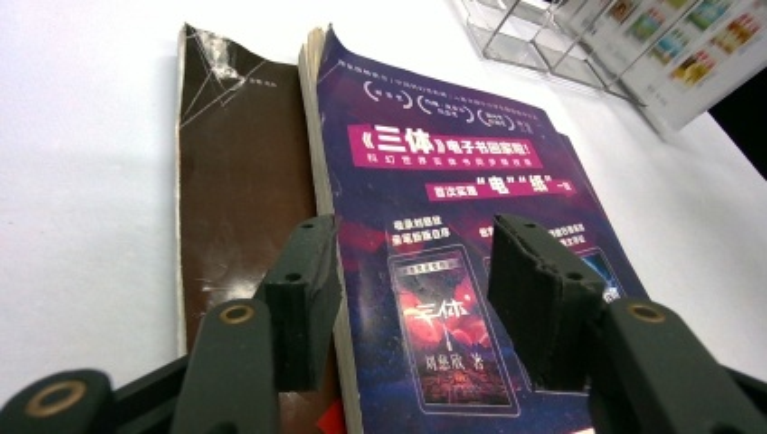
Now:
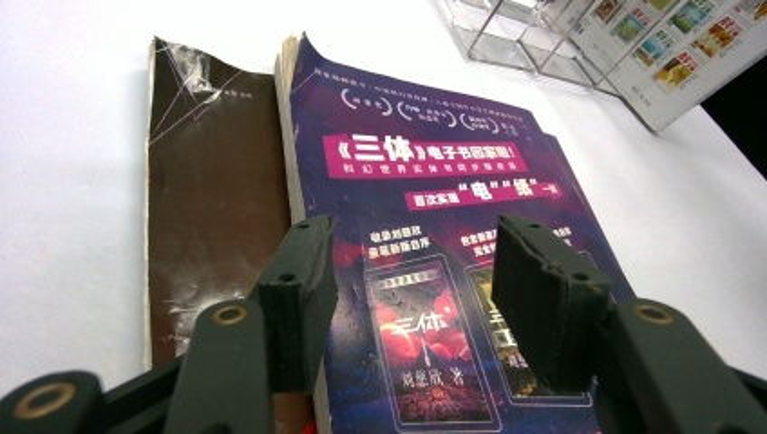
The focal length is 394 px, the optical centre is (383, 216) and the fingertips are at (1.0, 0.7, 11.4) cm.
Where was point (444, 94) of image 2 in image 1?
[461, 91]
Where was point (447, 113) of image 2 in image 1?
[465, 108]
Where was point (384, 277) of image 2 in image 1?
[407, 264]
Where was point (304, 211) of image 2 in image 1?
[331, 197]
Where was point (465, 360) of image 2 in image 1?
[485, 347]
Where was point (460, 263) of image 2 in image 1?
[479, 253]
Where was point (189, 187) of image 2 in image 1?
[217, 170]
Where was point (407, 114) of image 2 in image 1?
[427, 108]
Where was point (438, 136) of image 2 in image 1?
[457, 131]
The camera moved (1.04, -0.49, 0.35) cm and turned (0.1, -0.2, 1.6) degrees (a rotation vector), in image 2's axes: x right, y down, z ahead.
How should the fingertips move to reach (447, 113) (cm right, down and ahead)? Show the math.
In image 1: (465, 108)
Lens distortion: small
With the camera's turn undone = (465, 108) rotated by (-0.1, 0.2, -1.6) degrees = (463, 106)
Shift in x = 463 - 447 = 16 px
Pixels from centre = 463 - 383 = 80 px
Depth = (focal length * move right - pixels from centre * move ahead) / shift = (394 * 1.04 - 80 * 0.35) / 16 = (409.76 - 28) / 16 = 381.76 / 16 = 23.9 cm
Right of the camera = (x - centre x) * depth / focal length = (447 - 383) * 23.9 / 394 = 3.9 cm
Down from the camera = (y - centre y) * depth / focal length = (113 - 216) * 23.9 / 394 = -6.2 cm
Offset = (right, down, depth) - fingertips = (3.9, -6.2, 23.9) - (1.0, 0.7, 11.4) = (2.9, -6.9, 12.5) cm
Is that point where the fingertips would close? no
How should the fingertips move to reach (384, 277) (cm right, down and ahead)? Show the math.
In image 1: (407, 264)
Lens distortion: small
With the camera's turn undone = (407, 264) rotated by (-0.1, 0.2, -1.6) degrees = (410, 264)
Shift in x = 410 - 384 = 26 px
Pixels from centre = 410 - 383 = 27 px
Depth = (focal length * move right - pixels from centre * move ahead) / shift = (394 * 1.04 - 27 * 0.35) / 26 = (409.76 - 9.45) / 26 = 400.31 / 26 = 15.4 cm
Right of the camera = (x - centre x) * depth / focal length = (384 - 383) * 15.4 / 394 = 0.0 cm
Down from the camera = (y - centre y) * depth / focal length = (277 - 216) * 15.4 / 394 = 2.4 cm
Offset = (right, down, depth) - fingertips = (0.0, 2.4, 15.4) - (1.0, 0.7, 11.4) = (-1.0, 1.7, 4.0) cm
Is that point where the fingertips would close? no
